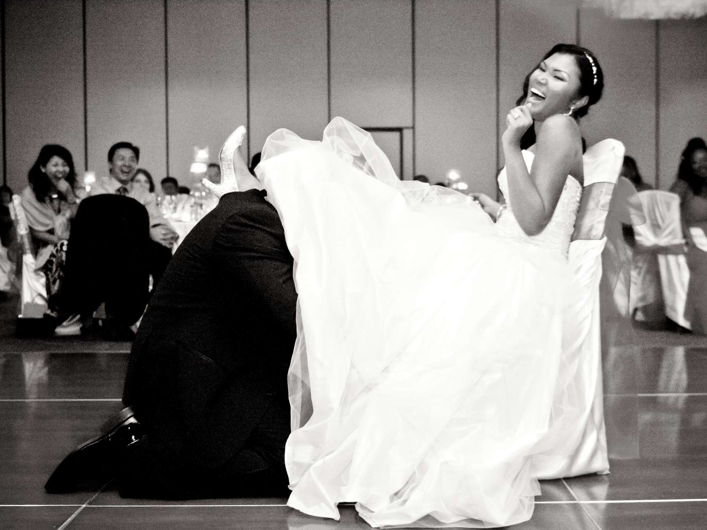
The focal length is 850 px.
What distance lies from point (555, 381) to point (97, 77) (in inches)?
363

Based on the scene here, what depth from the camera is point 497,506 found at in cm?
175

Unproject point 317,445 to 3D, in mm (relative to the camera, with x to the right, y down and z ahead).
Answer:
(-78, 393, 1854)

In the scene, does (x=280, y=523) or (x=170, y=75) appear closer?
(x=280, y=523)

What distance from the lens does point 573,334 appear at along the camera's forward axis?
213 centimetres

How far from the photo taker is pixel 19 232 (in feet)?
17.6

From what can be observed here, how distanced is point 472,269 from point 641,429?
111cm

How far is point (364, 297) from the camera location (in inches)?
72.6

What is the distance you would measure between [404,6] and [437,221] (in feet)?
27.8

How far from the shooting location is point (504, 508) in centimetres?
176

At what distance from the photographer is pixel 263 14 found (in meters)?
9.94

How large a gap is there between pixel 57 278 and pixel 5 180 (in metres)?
5.49

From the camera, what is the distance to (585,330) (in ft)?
7.07

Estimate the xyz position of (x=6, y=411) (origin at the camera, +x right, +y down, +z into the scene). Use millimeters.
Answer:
(-1181, 500, 2951)

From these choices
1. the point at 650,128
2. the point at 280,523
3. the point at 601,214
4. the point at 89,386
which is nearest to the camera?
the point at 280,523

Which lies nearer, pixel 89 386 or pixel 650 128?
pixel 89 386

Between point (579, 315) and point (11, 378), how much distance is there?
2.52 meters

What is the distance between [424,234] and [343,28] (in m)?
8.45

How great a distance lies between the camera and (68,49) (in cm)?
1008

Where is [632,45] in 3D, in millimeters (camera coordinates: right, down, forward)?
(3297, -2598, 9876)

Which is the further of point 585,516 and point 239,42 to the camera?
point 239,42

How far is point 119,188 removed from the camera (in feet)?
17.6

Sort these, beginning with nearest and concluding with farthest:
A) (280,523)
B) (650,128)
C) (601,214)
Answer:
(280,523), (601,214), (650,128)
